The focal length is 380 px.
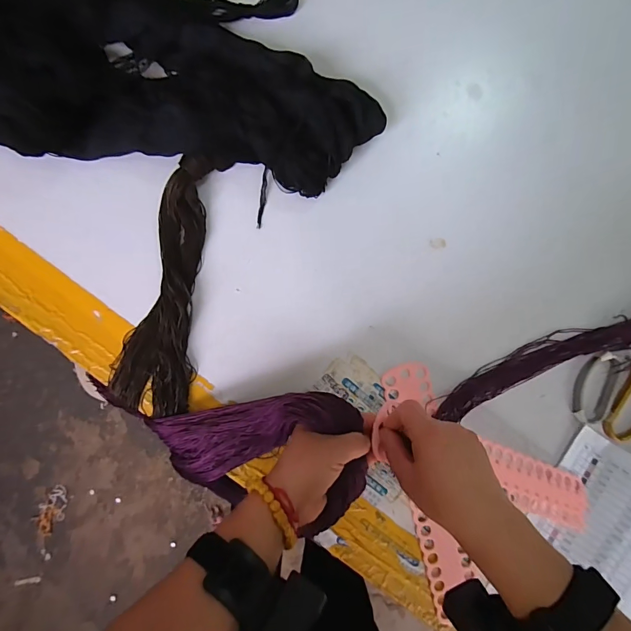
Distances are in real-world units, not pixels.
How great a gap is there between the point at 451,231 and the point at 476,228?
1.28 inches

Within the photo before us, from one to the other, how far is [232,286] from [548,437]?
415 millimetres

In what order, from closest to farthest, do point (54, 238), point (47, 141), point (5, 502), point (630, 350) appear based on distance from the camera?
point (47, 141), point (54, 238), point (630, 350), point (5, 502)

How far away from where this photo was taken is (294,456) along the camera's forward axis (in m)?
0.319

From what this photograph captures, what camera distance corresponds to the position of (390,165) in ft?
1.439

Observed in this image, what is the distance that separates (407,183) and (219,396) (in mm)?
324

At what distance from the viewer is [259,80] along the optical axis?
0.383m

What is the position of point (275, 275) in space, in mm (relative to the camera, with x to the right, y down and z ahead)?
(-46, -46, 428)

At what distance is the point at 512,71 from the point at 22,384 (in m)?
1.187

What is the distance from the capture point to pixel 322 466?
0.313m

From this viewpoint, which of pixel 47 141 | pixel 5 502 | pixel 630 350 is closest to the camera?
pixel 47 141

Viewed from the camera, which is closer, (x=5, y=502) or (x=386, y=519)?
(x=386, y=519)

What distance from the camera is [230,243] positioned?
41.5 cm

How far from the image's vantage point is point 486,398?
1.441 feet

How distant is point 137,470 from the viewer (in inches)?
40.04

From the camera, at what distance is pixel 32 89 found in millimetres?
337

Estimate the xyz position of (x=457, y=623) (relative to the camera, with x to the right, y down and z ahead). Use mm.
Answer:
(108, 235, 288)

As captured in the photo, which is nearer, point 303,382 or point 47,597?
point 303,382

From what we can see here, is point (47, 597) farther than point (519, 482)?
Yes

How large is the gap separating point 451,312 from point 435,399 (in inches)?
4.16

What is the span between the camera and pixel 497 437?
0.439 m

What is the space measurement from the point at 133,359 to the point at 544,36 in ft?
2.053

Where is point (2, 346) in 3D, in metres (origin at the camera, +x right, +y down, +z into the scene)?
(-0.774, 0.078, 0.932)
